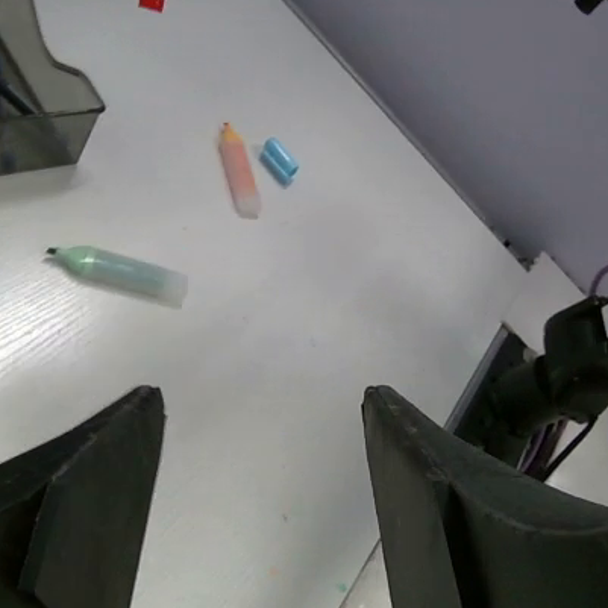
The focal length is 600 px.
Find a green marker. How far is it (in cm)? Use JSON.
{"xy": [132, 276], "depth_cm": 43.5}
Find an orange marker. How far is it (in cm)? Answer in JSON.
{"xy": [237, 164], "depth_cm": 55.1}
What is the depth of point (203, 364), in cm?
44.4
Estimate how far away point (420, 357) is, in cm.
57.8
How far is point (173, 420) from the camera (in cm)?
41.0
